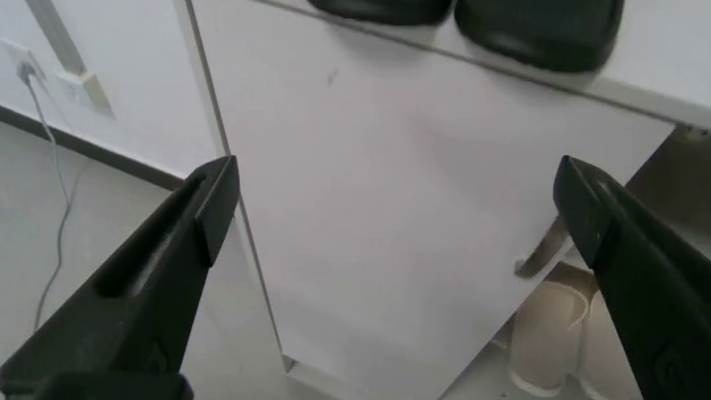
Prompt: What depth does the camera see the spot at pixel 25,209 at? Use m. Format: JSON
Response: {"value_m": 1.076}

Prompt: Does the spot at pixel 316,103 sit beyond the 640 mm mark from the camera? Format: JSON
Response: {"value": false}

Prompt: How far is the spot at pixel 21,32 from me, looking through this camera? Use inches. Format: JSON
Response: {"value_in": 34.8}

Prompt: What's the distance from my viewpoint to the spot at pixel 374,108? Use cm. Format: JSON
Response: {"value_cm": 25.8}

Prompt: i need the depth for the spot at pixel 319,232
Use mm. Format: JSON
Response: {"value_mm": 392}

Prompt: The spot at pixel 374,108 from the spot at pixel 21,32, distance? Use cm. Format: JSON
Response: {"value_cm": 97.4}

